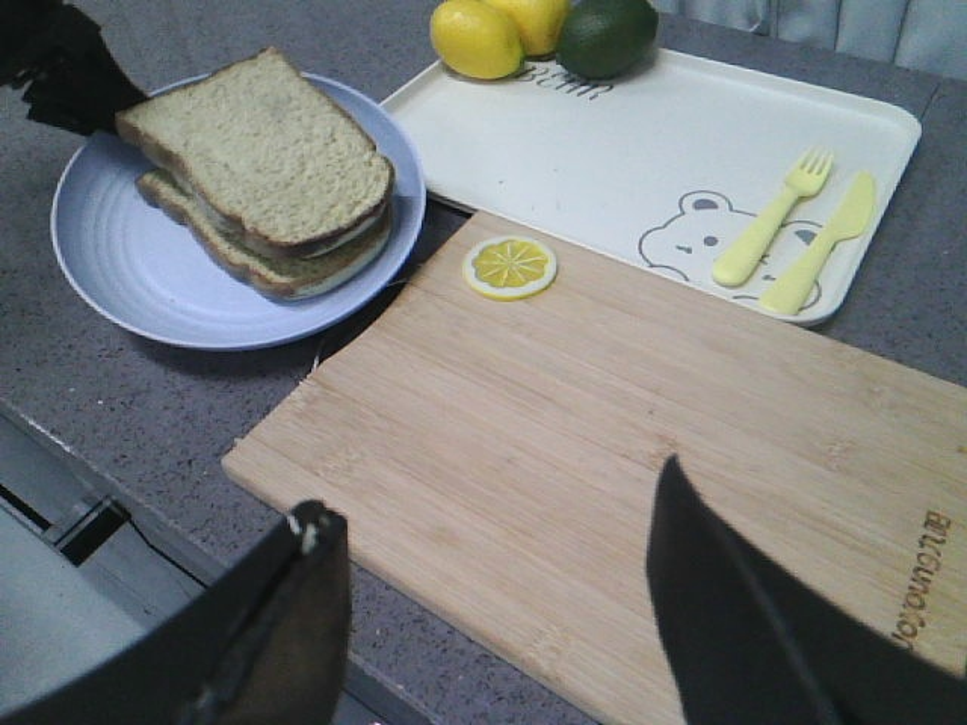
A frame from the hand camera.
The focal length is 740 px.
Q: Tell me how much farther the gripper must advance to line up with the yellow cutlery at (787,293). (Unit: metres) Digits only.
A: 0.335
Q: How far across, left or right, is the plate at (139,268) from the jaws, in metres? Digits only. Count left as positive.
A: 0.225
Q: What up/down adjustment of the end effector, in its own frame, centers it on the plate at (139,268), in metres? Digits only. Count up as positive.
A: -0.052
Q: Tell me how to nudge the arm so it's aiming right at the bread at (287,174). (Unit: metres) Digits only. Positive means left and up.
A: [0.120, 0.010]
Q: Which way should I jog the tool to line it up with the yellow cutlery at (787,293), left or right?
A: right
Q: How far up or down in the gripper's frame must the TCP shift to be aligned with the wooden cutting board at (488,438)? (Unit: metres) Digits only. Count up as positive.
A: -0.107
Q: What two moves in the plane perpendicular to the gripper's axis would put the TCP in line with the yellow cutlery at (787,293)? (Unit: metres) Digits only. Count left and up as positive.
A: [-0.180, -0.058]
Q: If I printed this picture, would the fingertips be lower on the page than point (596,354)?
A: yes
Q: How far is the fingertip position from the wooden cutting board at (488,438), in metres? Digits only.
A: 0.262
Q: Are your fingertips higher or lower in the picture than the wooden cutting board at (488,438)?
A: lower
